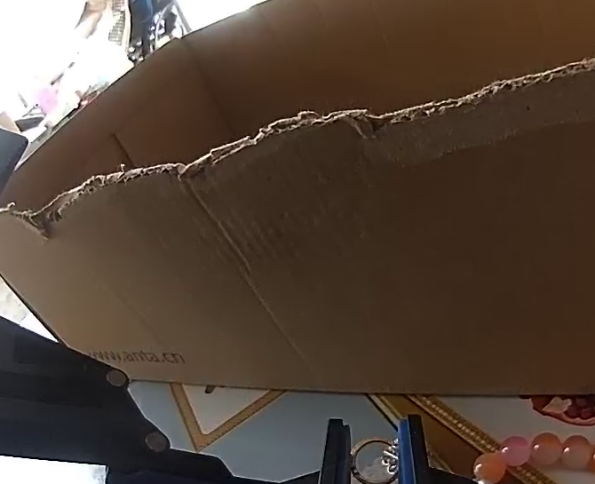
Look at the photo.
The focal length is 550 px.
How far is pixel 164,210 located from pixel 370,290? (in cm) roughly 6.7cm
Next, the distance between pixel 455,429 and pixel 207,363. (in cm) roughly 10.9cm
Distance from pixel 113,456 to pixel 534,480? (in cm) roughly 13.1cm
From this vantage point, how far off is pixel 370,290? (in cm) roughly 15.8cm
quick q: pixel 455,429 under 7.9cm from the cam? no
